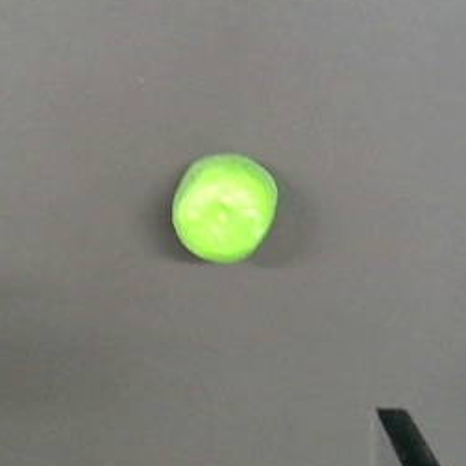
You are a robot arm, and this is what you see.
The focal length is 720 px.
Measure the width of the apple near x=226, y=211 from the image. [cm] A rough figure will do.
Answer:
7cm
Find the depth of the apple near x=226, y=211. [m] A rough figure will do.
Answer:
0.46m
